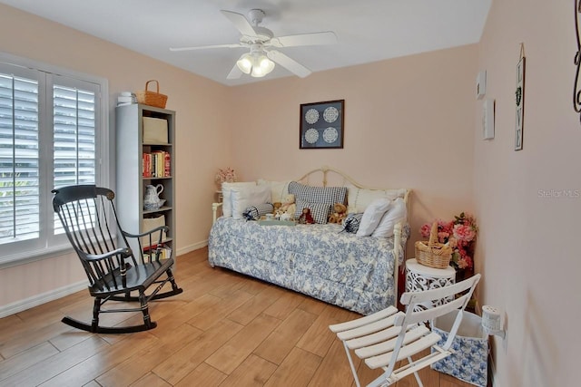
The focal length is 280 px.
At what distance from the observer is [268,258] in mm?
2908

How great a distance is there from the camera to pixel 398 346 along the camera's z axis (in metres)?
1.12

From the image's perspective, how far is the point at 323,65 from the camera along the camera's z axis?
347 centimetres

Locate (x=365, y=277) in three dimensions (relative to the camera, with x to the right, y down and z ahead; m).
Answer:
(0.63, 0.71, 2.37)

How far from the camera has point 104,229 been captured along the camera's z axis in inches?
115

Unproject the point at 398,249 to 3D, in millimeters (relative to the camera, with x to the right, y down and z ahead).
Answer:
(897, 465, 2332)

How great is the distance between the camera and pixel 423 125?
309 cm

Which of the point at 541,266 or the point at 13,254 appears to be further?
the point at 13,254

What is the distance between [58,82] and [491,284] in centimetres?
378

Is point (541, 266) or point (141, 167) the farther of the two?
point (141, 167)

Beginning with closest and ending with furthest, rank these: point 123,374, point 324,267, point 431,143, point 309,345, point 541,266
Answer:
point 541,266 → point 123,374 → point 309,345 → point 324,267 → point 431,143

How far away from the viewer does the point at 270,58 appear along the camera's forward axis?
242 centimetres

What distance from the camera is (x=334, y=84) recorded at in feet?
11.7

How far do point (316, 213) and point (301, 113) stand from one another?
144cm

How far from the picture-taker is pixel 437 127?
3018 millimetres

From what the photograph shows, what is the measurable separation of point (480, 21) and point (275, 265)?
112 inches

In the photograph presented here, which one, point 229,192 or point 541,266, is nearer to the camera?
point 541,266

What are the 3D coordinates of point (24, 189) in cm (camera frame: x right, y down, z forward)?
(-220, -3, 233)

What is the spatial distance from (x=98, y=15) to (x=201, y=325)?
2.71 meters

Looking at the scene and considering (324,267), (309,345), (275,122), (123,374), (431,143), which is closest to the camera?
(123,374)

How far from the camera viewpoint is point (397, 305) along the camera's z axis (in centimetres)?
245

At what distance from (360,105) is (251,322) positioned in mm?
2667

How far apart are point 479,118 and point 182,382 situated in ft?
10.1
